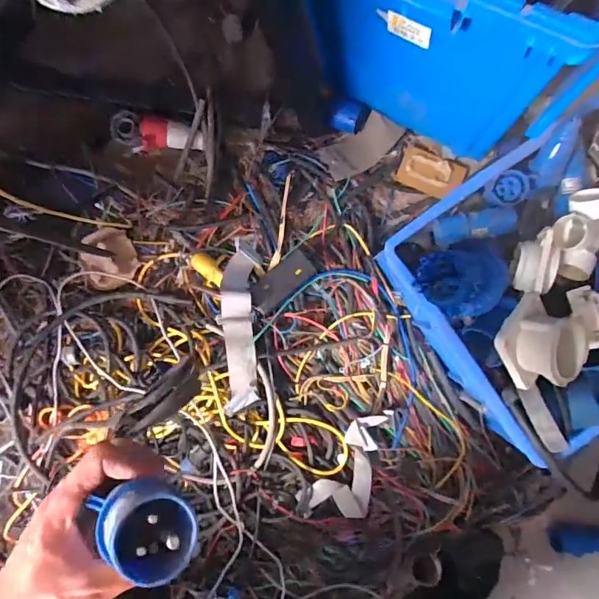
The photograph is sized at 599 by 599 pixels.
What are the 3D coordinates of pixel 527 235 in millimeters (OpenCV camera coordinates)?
(347, -98, 681)

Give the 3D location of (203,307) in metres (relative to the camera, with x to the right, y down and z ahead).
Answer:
(-0.180, 0.014, 0.838)

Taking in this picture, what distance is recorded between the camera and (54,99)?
883 millimetres

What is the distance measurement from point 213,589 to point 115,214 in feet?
2.453

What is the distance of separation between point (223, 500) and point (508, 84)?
2.685 feet

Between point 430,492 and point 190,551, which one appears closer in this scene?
point 190,551

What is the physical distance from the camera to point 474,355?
2.218 ft

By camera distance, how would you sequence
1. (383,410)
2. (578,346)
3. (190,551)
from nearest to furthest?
(190,551) < (578,346) < (383,410)

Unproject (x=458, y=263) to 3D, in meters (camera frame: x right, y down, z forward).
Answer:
(0.238, -0.054, 0.672)

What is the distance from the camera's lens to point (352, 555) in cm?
85.6

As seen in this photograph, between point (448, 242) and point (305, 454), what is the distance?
0.464m

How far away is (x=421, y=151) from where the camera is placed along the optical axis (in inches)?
34.58

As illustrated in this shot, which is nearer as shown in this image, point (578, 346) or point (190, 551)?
point (190, 551)

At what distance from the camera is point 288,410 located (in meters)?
0.830

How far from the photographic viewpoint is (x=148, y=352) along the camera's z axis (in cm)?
81.2

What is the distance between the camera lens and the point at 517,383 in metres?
0.633

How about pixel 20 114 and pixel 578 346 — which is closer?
pixel 578 346

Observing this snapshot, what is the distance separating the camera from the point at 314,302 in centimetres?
86.5

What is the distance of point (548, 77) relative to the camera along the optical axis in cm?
52.3

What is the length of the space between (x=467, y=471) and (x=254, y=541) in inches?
16.96

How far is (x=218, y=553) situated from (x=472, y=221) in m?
0.757

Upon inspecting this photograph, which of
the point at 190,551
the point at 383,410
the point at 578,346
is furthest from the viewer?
the point at 383,410

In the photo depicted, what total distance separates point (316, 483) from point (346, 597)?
0.260 metres
